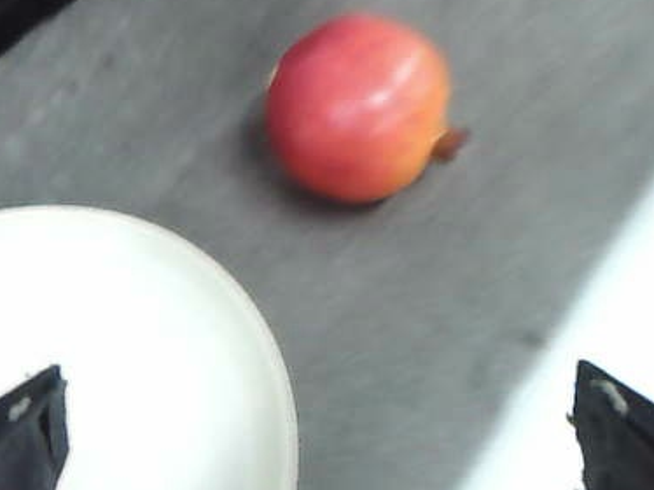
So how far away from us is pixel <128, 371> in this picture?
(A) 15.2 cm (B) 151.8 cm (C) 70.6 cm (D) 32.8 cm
D
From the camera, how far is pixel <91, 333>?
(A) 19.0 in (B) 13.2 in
B
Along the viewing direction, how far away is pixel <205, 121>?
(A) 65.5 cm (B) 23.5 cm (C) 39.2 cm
C
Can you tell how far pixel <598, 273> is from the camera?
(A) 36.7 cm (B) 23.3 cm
A
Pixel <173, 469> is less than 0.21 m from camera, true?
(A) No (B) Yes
A
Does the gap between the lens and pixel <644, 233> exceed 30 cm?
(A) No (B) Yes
B
